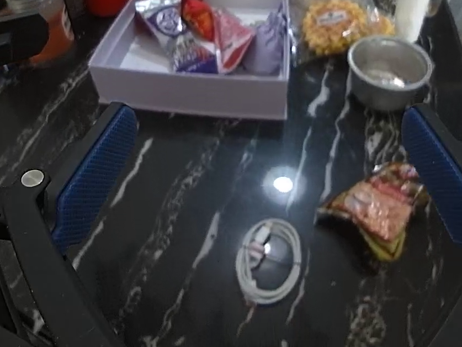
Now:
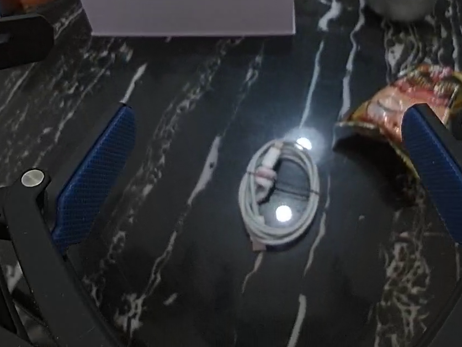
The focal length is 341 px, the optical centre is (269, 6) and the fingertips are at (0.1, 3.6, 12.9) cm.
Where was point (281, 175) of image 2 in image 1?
[270, 249]
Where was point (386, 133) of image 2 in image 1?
[358, 222]
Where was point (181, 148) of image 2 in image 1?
[186, 220]
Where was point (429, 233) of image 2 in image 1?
[387, 298]
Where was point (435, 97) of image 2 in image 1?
[401, 194]
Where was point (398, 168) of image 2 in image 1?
[365, 247]
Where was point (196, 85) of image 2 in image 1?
[198, 164]
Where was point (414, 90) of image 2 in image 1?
[384, 186]
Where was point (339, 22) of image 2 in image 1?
[326, 108]
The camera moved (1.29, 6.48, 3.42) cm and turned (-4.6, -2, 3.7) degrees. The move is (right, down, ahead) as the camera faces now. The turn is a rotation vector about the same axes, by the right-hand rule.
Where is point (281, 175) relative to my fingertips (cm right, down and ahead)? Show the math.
Match in image 1: (270, 249)
Lens distortion: too large to triangulate
Estimated depth ~ 21.1 cm
Right of the camera ~ 0.8 cm
Down from the camera ~ 11.4 cm
Offset = (right, down, depth) - fingertips = (0.8, 11.4, 21.1) - (0.1, 3.6, 12.9) = (0.7, 7.8, 8.2) cm
Between the fingers? no
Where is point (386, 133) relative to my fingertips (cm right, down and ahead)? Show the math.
Match in image 1: (358, 222)
Lens distortion: too large to triangulate
Estimated depth ~ 19.8 cm
Right of the camera ~ 7.5 cm
Down from the camera ~ 8.1 cm
Offset = (right, down, depth) - fingertips = (7.5, 8.1, 19.8) - (0.1, 3.6, 12.9) = (7.4, 4.5, 6.9) cm
Between the fingers? no
